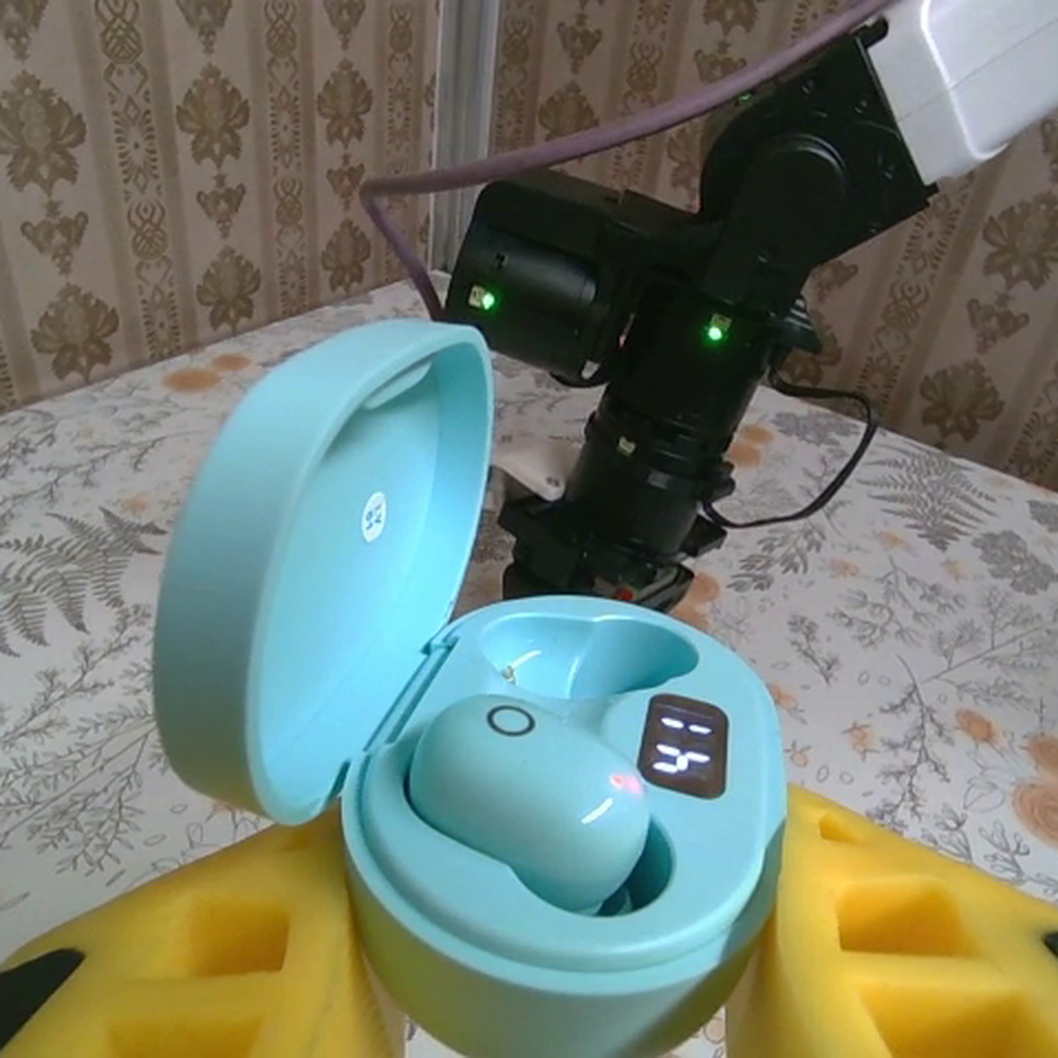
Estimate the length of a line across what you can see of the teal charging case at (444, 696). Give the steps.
Real size ≈ 5.9 cm
Edge pixels: (224, 426), (706, 1017)
Size in the image = √((706 − 224)² + (1017 − 426)²) = 763 px
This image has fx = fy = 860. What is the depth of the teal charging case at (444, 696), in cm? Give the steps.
Distance = focal length × real size ÷ size in the image = 860 × 5.9 ÷ 763 = 6.7 cm
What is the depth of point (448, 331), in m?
0.09
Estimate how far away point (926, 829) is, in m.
0.38
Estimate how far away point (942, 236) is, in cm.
68.4
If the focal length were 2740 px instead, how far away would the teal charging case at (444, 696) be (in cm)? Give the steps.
Distance = focal length × real size ÷ size in the image = 2740 × 5.9 ÷ 763 = 21.2 cm
